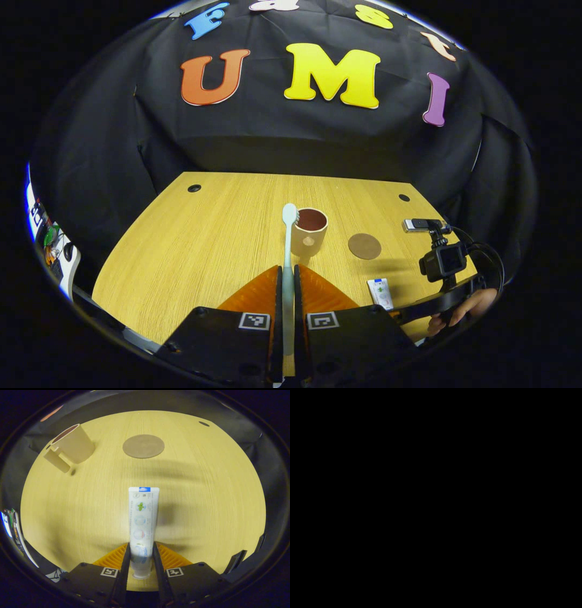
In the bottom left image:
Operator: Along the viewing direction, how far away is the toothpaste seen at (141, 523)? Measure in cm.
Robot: about 10.7 cm
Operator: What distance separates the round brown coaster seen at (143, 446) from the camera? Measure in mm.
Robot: about 185 mm
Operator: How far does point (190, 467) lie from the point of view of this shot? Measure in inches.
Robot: about 6.7 in
